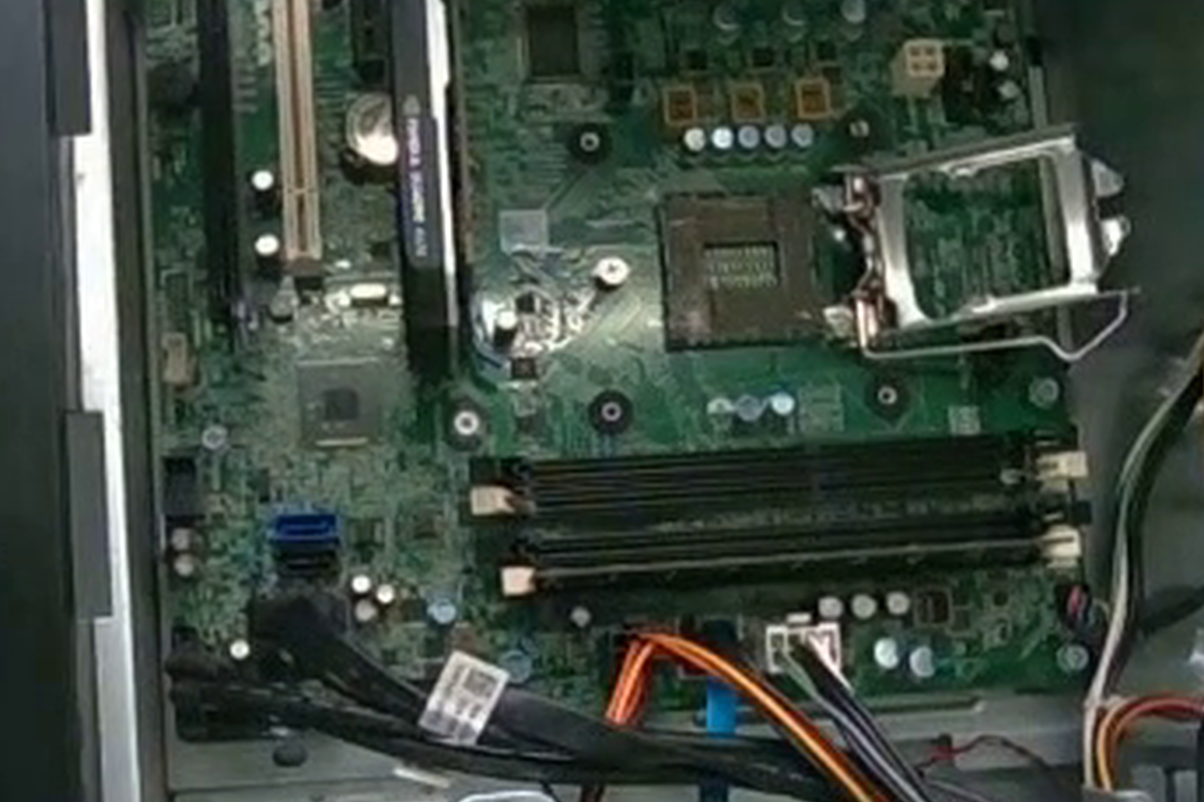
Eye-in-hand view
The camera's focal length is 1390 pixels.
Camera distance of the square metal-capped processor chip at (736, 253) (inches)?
Approximately 15.0 in.
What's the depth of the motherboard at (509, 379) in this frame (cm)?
Maybe 37.7 cm.
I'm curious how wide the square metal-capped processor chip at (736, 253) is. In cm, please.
I'd say 4.0 cm.
